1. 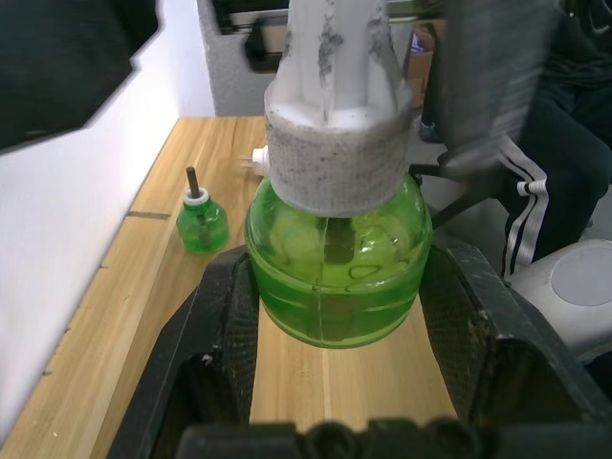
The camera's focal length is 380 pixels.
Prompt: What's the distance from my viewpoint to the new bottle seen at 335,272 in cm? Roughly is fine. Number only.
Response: 8

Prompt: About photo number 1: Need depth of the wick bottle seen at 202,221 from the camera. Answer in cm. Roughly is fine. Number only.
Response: 33

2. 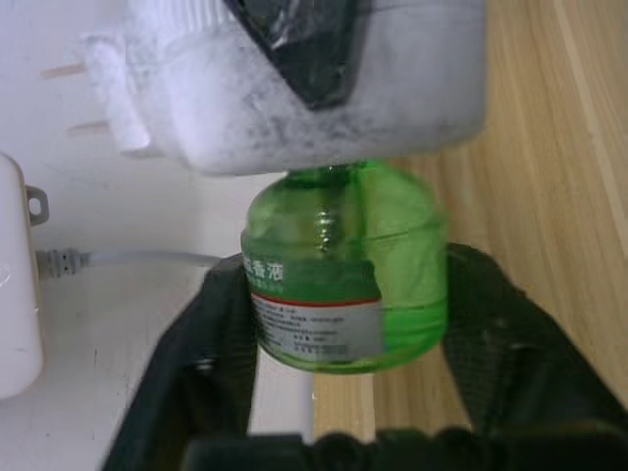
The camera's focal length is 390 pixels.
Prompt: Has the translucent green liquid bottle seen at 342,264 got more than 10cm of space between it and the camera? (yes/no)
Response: No.

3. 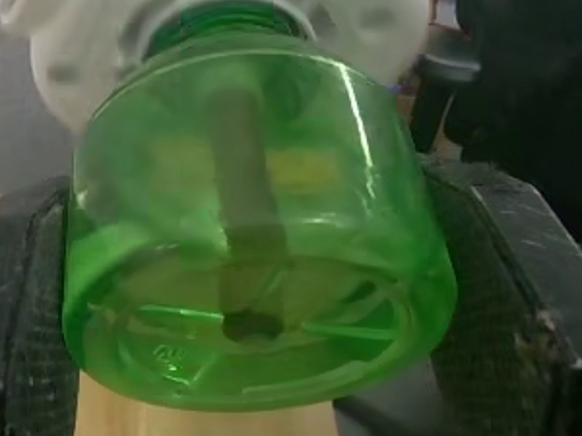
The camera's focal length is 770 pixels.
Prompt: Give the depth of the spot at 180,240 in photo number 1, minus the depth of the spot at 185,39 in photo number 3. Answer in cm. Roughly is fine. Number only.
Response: 26

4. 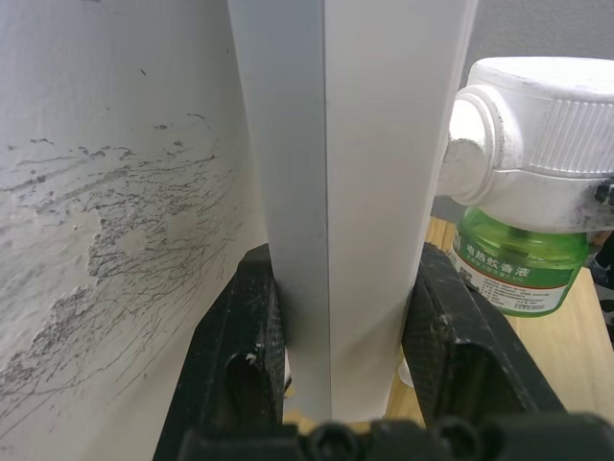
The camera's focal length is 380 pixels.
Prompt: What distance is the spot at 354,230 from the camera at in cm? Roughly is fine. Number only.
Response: 6

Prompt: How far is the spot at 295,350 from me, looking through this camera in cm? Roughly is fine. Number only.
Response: 9

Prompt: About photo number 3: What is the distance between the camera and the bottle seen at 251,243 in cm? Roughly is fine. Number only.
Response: 7

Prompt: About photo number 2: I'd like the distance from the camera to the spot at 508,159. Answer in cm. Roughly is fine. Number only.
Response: 23

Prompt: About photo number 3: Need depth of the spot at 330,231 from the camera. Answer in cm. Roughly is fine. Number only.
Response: 8

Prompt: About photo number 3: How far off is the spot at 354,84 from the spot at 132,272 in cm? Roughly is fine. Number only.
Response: 3

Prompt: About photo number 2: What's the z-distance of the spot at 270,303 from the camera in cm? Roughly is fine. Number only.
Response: 7

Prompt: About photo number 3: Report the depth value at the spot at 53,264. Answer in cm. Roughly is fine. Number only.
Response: 8

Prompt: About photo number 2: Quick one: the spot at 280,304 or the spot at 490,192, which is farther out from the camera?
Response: spot at 490,192

